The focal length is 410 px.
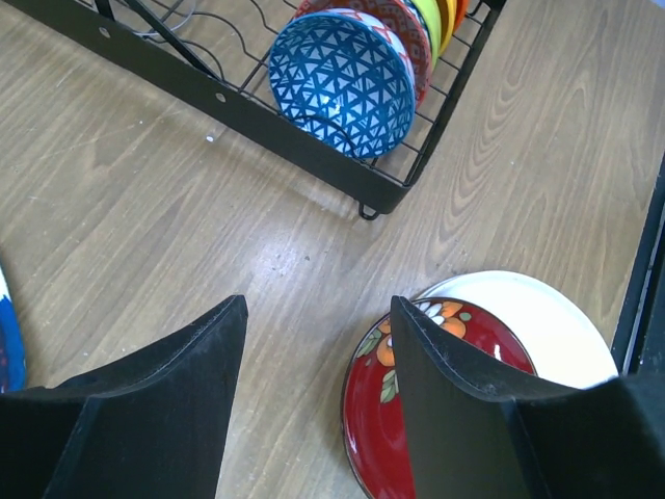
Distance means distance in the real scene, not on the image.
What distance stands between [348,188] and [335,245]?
5.2 cm

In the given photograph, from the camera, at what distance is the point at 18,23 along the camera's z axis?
1.117 feet

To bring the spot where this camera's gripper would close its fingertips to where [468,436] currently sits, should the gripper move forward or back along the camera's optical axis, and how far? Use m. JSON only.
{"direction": "back", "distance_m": 0.086}

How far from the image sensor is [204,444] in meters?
0.101

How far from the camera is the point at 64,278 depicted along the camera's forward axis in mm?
296

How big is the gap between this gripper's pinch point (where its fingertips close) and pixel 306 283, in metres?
0.182

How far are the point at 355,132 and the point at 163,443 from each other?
12.33 inches

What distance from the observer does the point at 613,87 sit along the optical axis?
463mm

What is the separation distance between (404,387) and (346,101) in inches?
11.44

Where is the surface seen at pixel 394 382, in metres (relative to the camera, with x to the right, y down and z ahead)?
(0.042, 0.091, 0.291)

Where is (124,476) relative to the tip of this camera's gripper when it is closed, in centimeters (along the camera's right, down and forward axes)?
(-2.9, 1.8, -8.2)

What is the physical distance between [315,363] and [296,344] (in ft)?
0.067

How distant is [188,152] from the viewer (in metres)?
0.340

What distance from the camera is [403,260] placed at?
35.3 cm

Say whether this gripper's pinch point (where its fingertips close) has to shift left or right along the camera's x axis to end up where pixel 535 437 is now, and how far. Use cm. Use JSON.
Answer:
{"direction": "right", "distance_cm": 3.0}

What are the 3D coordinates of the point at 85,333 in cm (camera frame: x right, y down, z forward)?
(-17.9, 5.6, 28.9)

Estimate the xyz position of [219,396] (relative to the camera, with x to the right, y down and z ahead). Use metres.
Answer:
(-0.033, 0.040, 0.115)

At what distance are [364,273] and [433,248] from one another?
0.228 ft

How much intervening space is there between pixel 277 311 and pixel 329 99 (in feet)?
0.615

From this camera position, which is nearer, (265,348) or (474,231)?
(265,348)

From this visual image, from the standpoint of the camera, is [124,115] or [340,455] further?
[124,115]

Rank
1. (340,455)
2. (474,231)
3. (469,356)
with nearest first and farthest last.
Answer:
(469,356) → (340,455) → (474,231)

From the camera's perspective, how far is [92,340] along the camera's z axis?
0.289 meters

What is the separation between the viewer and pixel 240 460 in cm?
28.7

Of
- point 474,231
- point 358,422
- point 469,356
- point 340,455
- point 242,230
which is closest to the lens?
point 469,356

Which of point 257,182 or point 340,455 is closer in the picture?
point 340,455

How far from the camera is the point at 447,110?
34.3 centimetres
